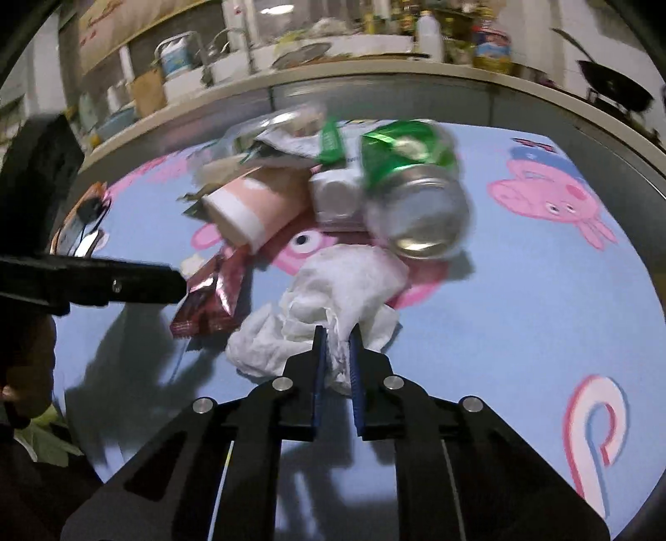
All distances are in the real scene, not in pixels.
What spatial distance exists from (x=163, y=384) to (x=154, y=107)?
145.8 centimetres

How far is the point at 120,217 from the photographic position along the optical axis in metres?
0.326

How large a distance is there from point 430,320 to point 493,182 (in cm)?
19.2

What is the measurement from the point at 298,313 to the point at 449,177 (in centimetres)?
11.2

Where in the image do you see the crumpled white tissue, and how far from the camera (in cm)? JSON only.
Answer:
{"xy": [333, 300], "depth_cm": 13.0}

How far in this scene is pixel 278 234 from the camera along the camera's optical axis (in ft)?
0.695

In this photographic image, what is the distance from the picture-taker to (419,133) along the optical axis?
158 millimetres

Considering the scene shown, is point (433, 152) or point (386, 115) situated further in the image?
point (386, 115)

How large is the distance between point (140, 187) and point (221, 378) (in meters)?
0.515

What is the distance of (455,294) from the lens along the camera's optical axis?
15.2cm

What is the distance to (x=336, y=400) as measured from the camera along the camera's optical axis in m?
0.121

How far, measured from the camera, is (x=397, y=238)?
15.0cm

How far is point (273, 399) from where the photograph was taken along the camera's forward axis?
0.231 feet

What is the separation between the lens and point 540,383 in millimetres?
103

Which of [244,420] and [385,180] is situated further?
[385,180]

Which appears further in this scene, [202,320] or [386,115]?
[386,115]

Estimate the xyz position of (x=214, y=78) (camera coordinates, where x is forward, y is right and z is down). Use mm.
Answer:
(789, -537, -851)

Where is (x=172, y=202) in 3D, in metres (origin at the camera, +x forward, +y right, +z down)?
(0.304, -0.235, -0.100)
